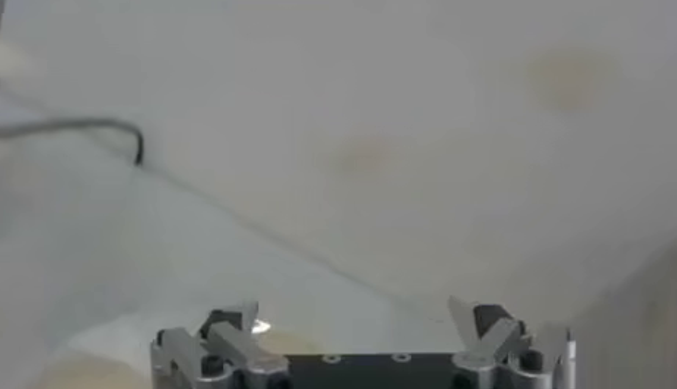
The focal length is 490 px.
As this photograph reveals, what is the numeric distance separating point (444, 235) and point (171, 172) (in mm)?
339

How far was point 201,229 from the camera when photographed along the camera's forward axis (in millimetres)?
552

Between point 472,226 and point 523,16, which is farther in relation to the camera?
point 472,226

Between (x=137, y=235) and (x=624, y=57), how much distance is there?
0.510m

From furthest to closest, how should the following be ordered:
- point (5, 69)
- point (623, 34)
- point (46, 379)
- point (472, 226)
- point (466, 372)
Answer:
point (472, 226) > point (623, 34) > point (46, 379) > point (5, 69) > point (466, 372)

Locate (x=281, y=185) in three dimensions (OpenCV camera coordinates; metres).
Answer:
(-0.068, -0.010, 0.578)

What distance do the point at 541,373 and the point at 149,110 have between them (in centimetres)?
54.5

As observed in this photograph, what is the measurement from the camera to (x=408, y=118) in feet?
1.716

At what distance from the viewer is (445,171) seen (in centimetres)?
53.3

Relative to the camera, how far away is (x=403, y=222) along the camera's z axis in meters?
0.562

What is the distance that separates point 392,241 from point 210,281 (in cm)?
21.2

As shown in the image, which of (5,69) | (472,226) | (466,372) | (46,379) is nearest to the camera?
(466,372)

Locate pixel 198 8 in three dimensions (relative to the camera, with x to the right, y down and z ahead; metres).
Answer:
(-0.153, -0.204, 0.531)

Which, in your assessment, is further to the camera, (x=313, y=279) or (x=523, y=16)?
(x=313, y=279)

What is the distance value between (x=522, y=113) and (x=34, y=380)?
475mm

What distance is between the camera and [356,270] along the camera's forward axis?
594 mm

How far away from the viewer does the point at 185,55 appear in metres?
0.550

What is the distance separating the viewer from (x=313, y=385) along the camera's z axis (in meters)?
0.146

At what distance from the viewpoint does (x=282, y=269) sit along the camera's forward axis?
1.824ft

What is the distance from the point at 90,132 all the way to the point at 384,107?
37.0 centimetres

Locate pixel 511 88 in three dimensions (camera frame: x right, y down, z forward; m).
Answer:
(0.175, -0.107, 0.493)

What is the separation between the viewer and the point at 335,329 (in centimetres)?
50.8
